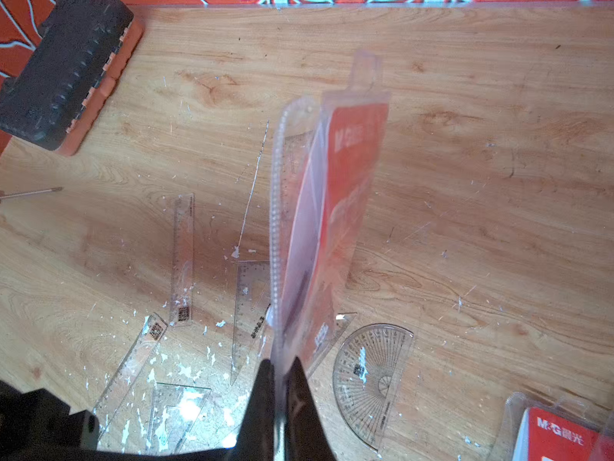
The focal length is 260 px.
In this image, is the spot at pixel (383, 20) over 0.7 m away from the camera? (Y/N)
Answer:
N
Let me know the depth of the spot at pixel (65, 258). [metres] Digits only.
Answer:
0.353
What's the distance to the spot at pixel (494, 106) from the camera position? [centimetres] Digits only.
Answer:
29.9
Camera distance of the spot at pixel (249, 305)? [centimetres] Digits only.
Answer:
29.0
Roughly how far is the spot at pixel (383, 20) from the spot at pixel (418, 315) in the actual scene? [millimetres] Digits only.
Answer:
355
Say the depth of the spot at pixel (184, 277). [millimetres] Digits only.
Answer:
312
